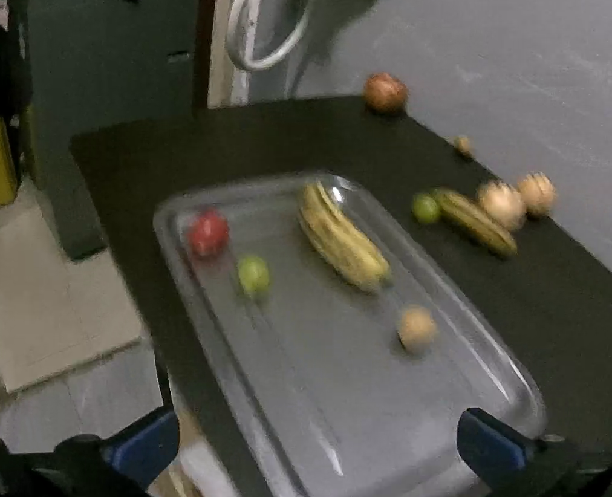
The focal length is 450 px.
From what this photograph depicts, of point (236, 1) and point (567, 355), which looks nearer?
point (567, 355)

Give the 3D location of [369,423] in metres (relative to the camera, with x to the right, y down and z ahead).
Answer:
(0.039, 0.108, 0.261)

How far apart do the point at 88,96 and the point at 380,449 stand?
1114 millimetres

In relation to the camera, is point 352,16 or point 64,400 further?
point 64,400

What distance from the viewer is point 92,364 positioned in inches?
41.93

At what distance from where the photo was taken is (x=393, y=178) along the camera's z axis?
0.496m

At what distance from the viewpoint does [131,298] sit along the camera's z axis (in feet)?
1.010

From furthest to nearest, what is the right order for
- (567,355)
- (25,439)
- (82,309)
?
(82,309), (25,439), (567,355)

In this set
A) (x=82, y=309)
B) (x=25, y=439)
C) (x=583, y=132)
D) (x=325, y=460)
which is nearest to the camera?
(x=325, y=460)

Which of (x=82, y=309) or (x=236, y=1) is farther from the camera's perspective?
(x=82, y=309)

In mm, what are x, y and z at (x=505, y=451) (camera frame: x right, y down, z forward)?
(51, 50, 97)

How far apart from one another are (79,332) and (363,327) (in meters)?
1.048

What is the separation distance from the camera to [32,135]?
102.8cm

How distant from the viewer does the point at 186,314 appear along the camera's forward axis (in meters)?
0.302

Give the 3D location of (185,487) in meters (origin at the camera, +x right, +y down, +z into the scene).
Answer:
(-0.198, 0.377, 0.628)

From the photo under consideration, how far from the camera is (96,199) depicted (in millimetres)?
387

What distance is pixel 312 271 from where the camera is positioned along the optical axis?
0.358m

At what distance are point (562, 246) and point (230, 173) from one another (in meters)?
0.379

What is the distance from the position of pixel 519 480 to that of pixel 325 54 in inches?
31.97

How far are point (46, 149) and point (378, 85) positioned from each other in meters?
0.910

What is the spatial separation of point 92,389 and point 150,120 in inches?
31.13

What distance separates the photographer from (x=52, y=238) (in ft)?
4.482

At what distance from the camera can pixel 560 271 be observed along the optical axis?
1.388 feet
